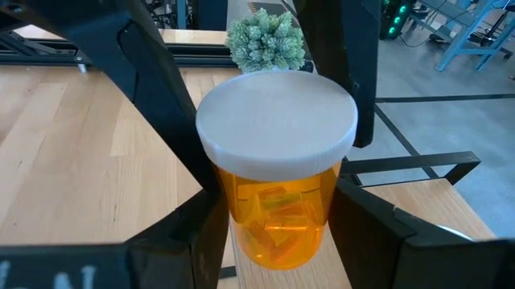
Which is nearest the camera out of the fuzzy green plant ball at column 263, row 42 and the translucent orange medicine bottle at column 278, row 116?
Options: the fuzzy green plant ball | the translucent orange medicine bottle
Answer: the translucent orange medicine bottle
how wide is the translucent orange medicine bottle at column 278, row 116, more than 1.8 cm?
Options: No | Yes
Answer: Yes
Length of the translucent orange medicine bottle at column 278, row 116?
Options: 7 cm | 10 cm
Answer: 7 cm
